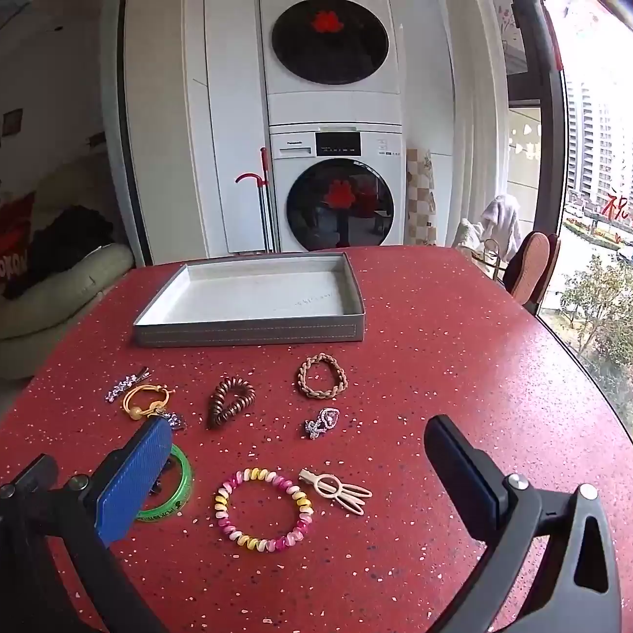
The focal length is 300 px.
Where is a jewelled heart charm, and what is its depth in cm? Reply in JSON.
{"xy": [327, 418], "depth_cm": 24.4}
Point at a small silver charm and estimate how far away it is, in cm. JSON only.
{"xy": [129, 381], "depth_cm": 30.0}
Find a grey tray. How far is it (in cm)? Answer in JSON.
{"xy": [286, 297], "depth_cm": 44.3}
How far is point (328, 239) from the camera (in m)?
1.363
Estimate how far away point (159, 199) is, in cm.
100.3
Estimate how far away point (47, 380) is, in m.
0.322
